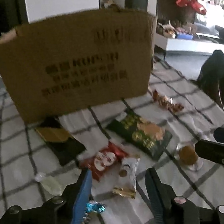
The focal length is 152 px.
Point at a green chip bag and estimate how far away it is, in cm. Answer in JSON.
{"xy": [140, 134], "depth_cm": 20.5}
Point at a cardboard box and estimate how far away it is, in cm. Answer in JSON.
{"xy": [75, 64], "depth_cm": 18.4}
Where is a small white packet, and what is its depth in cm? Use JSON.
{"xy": [129, 170], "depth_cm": 17.3}
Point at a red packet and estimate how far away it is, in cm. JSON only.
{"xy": [106, 160], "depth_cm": 17.2}
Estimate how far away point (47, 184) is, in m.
0.158
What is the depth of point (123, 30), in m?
0.166
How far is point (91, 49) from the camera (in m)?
0.175
